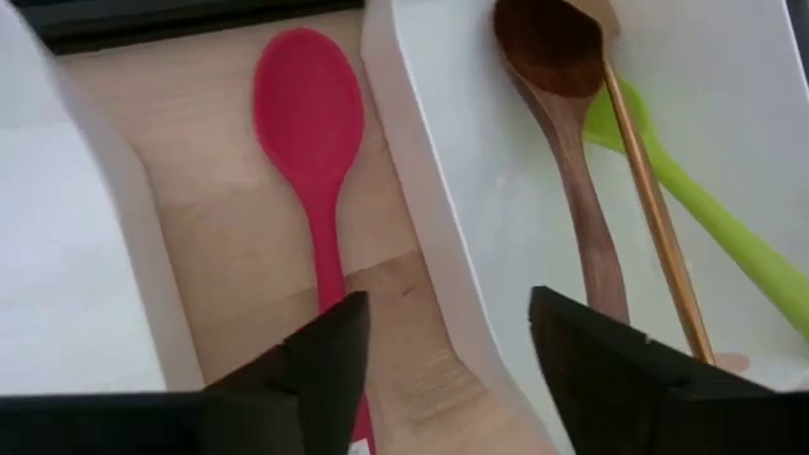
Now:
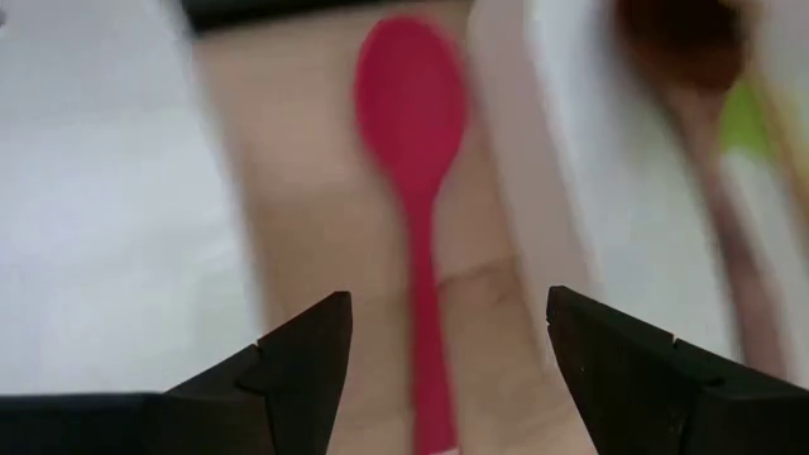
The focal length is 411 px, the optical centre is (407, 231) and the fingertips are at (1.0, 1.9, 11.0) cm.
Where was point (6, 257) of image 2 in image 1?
out of view
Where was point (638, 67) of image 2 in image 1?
[512, 76]
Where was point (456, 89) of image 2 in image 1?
[354, 95]
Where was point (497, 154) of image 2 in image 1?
[395, 155]
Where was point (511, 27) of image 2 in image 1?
[389, 39]
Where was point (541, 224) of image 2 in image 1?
[435, 219]
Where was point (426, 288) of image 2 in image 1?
[335, 286]
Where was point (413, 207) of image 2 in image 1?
[317, 208]
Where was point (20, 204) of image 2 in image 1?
out of view
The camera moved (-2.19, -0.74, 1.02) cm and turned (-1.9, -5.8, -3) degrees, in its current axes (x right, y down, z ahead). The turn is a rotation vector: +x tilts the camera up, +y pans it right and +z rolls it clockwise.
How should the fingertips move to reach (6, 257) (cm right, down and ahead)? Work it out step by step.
In image 1: out of view, so can't triangulate
Estimated depth ≈ 13.2 cm
Right of the camera = (x - centre x) · depth / focal length = (6 - 407) · 13.2 / 411 = -12.9 cm
Down from the camera = (y - centre y) · depth / focal length = (257 - 231) · 13.2 / 411 = 0.8 cm
From the fingertips = (right, down, depth) - fingertips = (-12.9, 0.8, 13.2) - (1.0, 1.9, 11.0) = (-13.9, -1.1, 2.2) cm
Would closing now pinch that exact spot? no
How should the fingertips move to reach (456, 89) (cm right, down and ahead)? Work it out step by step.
In image 1: (354, 95)
Lens distortion: small
With the camera's turn undone = (354, 95) rotated by (1.9, 5.8, 3) degrees = (403, 79)
Shift in x = 403 - 456 = -53 px
Pixels from centre = 403 - 407 = -4 px
Depth = (focal length · move right - pixels from centre · move ahead) / shift = (411 · (-2.19) - (-4) · 1.02) / (-53) = (-900.09 - (-4.08)) / (-53) = -896.01 / (-53) = 16.9 cm
Right of the camera = (x - centre x) · depth / focal length = (456 - 407) · 16.9 / 411 = 2.0 cm
Down from the camera = (y - centre y) · depth / focal length = (89 - 231) · 16.9 / 411 = -5.8 cm
From the fingertips = (right, down, depth) - fingertips = (2.0, -5.8, 16.9) - (1.0, 1.9, 11.0) = (1.0, -7.7, 5.9) cm
Would closing now pinch that exact spot? no
